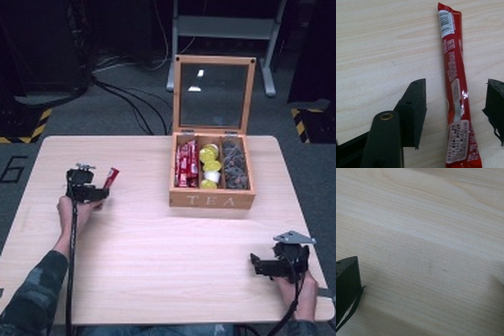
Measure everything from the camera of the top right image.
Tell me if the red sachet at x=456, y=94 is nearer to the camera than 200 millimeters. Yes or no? Yes.
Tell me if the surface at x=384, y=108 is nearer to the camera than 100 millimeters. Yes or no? No.
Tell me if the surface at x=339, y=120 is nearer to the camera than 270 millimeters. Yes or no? Yes.
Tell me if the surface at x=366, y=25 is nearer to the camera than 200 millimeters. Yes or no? Yes.
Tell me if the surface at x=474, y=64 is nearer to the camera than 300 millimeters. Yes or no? Yes.
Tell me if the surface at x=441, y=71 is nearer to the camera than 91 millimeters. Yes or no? No.
